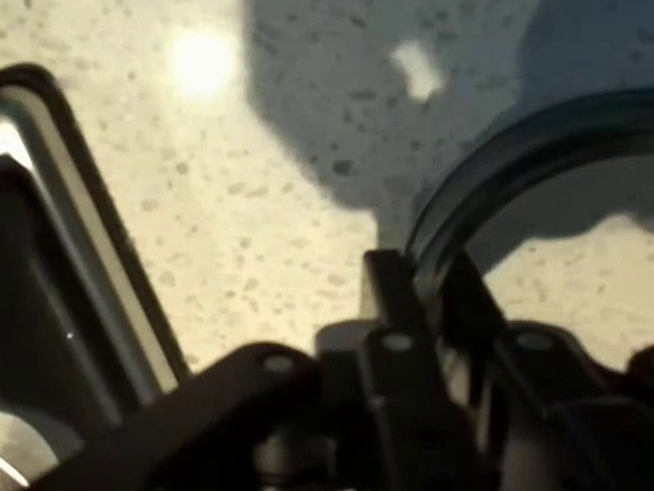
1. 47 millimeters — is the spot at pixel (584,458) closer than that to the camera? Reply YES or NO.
NO
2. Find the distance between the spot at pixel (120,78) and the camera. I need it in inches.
roughly 6.4 inches
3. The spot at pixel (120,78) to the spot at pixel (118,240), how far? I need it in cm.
roughly 3.8 centimeters
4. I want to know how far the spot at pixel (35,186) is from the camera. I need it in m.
roughly 0.161 meters
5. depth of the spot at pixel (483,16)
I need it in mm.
roughly 156 millimeters
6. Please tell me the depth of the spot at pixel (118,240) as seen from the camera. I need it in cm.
roughly 18.2 centimeters
